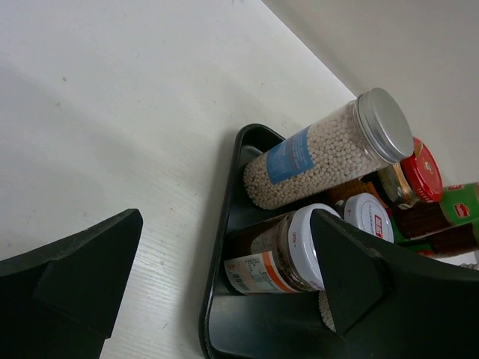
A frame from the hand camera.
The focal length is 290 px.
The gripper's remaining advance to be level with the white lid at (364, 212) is 0.060 m.
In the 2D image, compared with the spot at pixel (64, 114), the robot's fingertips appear lower.
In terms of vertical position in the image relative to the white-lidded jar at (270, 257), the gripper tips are further up.
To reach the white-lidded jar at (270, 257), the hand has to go right.
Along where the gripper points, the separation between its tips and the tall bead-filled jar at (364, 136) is 0.074 m.
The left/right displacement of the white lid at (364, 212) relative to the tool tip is 0.119 m to the right.
